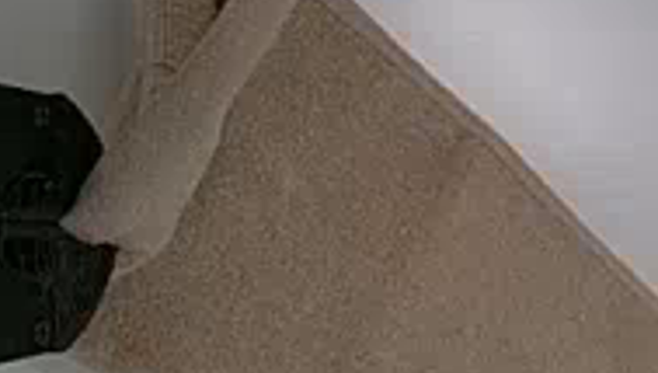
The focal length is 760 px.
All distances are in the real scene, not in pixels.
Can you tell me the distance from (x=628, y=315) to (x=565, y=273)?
0.057m

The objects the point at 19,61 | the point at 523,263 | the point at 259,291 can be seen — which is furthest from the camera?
the point at 523,263

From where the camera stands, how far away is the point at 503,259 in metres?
0.362

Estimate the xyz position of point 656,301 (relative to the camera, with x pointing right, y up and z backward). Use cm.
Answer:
(18.8, -6.6, -42.1)

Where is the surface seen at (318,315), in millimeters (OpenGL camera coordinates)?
(-4, -55, -317)

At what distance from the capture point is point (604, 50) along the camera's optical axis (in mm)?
396

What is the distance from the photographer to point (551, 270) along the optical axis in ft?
1.241

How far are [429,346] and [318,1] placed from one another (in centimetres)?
16.0

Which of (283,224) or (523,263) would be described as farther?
(523,263)

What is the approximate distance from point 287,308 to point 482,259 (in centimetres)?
10.1

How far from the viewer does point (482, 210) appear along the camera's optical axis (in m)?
0.353

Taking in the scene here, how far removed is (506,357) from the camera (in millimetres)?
367

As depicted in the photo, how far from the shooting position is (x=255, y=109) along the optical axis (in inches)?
11.72

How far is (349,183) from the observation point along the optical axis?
0.320 meters

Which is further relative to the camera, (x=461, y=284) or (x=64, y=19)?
(x=461, y=284)

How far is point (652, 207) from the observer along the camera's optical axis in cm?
42.5

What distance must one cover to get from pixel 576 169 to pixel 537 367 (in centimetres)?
10.5
